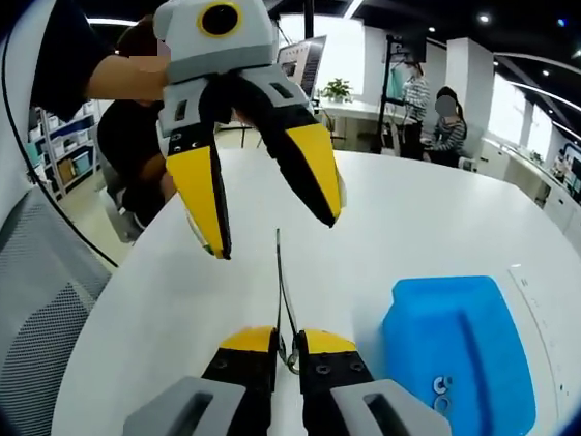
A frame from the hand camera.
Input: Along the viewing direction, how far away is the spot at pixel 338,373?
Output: 6.4 cm
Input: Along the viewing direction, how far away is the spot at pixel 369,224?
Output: 29.8 cm
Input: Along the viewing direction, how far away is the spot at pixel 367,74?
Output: 323.5 cm
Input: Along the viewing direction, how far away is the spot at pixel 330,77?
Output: 335.8 cm
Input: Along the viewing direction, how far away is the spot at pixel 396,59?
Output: 123.9 cm
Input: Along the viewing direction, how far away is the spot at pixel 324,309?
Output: 18.8 cm
